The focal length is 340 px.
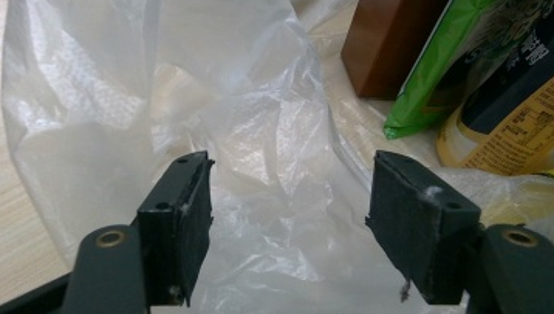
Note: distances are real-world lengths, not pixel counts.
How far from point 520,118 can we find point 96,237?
0.205 m

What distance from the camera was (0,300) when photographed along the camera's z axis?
0.133m

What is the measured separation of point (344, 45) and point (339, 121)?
74 millimetres

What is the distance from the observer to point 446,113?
0.784 ft

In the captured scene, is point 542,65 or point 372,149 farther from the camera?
point 372,149

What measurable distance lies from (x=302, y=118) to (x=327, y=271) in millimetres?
96

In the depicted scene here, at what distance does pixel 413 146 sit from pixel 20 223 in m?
0.233

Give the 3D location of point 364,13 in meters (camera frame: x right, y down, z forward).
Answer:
(0.061, -0.100, 0.234)

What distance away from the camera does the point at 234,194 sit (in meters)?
0.181

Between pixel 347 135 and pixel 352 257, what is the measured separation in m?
0.084

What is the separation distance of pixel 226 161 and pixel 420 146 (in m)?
0.135

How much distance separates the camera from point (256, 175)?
191 mm

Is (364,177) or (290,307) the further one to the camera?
(364,177)

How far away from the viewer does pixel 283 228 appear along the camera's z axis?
0.174 meters

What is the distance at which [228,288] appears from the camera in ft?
0.497

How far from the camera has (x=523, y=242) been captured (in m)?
0.062

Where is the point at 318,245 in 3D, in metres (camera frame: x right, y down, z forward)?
(0.020, 0.044, 0.171)

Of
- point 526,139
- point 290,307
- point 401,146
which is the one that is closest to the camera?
point 290,307

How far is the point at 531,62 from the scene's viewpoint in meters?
0.170

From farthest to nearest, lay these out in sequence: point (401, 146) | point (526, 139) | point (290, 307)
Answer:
point (401, 146) > point (526, 139) > point (290, 307)

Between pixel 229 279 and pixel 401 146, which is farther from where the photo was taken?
pixel 401 146

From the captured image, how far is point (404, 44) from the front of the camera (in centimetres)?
21.7

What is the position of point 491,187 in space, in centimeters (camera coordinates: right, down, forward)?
(12.4, 1.8, 19.8)
